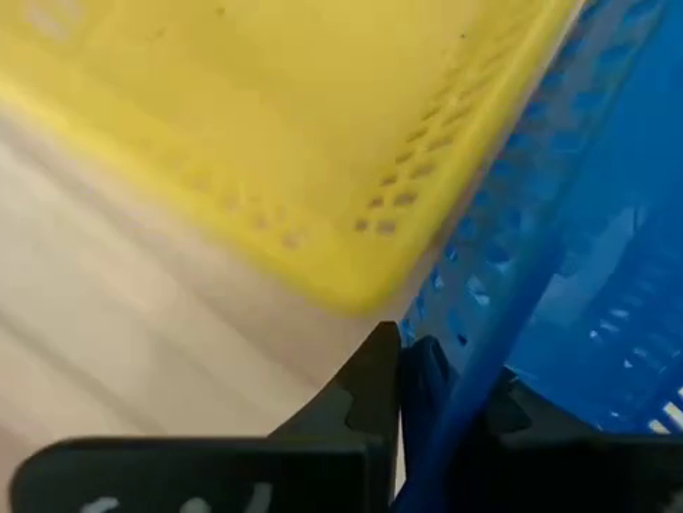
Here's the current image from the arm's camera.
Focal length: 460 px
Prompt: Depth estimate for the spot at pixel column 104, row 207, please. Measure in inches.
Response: The spot at pixel column 104, row 207 is at a depth of 5.2 in.

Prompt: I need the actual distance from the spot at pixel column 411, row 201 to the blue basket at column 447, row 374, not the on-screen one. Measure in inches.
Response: The vector from the spot at pixel column 411, row 201 to the blue basket at column 447, row 374 has a length of 2.5 in.

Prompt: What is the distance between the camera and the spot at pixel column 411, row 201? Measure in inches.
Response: The camera sees the spot at pixel column 411, row 201 at a depth of 5.2 in.

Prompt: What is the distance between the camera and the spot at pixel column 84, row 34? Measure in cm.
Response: The spot at pixel column 84, row 34 is at a depth of 13.2 cm.

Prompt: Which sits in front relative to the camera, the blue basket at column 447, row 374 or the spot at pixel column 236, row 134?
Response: Of the blue basket at column 447, row 374 and the spot at pixel column 236, row 134, the lower depth value goes to the blue basket at column 447, row 374.

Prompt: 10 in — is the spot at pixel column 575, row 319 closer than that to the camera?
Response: Yep

